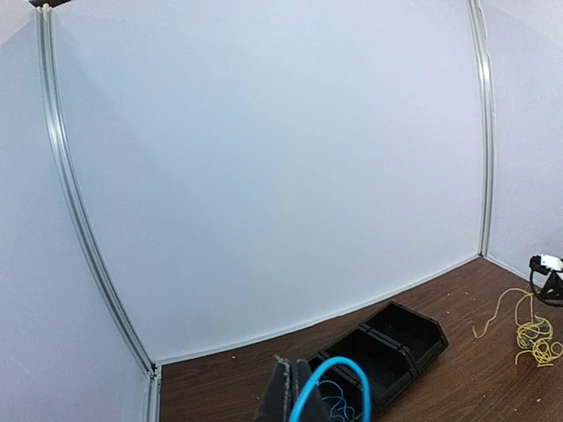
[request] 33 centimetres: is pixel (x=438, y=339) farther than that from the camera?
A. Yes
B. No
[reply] A
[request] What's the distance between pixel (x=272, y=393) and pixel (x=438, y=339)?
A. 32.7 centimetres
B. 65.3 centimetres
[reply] B
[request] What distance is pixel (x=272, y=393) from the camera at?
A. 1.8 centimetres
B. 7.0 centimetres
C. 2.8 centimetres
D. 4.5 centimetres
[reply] B
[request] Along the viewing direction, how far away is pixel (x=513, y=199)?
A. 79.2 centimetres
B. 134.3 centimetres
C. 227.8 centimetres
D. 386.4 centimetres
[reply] A
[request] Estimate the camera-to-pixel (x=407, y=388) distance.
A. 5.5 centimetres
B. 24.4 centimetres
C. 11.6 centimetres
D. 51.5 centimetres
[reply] D
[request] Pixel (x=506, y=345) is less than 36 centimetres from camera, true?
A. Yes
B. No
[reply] B
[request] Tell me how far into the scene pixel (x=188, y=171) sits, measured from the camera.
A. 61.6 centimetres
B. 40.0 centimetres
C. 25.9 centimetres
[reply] A
